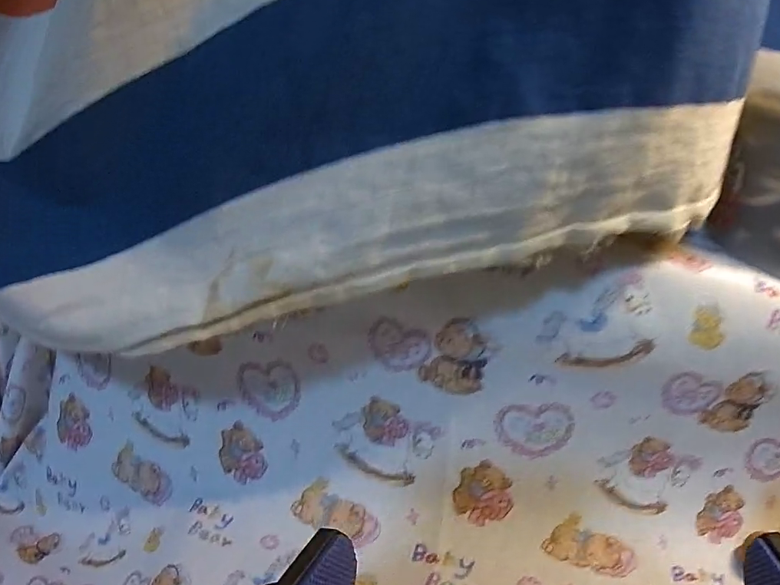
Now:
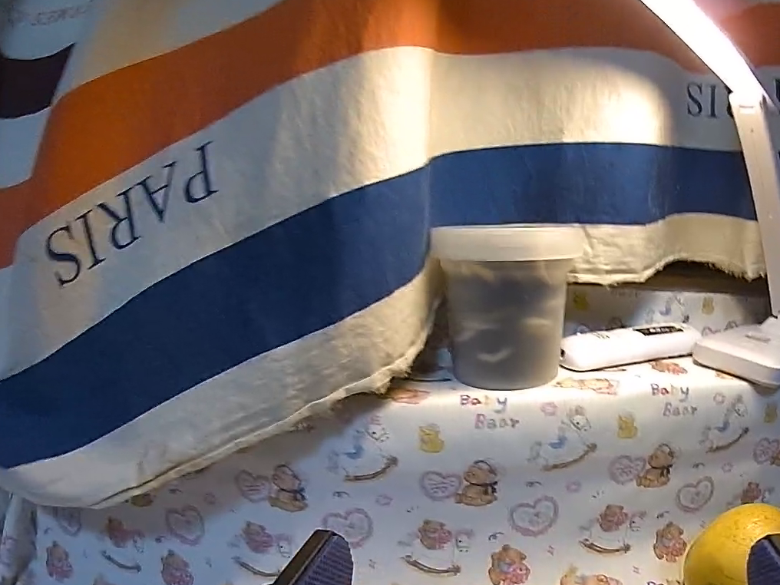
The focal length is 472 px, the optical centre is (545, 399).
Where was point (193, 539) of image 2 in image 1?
[277, 411]
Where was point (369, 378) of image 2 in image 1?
[669, 212]
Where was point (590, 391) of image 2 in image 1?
out of view
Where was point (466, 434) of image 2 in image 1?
[754, 332]
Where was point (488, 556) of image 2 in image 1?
[703, 497]
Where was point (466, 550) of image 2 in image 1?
[681, 484]
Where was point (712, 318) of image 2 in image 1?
out of view
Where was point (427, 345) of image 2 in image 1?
hidden
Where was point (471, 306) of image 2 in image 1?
out of view
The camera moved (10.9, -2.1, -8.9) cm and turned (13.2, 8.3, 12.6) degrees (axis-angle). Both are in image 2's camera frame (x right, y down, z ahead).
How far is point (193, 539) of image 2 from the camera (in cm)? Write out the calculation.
In image 1: (277, 411)
Lens distortion: too large to triangulate
Depth by eye ≈ 26.4 cm
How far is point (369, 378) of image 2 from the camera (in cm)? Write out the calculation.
In image 1: (669, 212)
Lens distortion: too large to triangulate
Depth by eye ≈ 25.6 cm
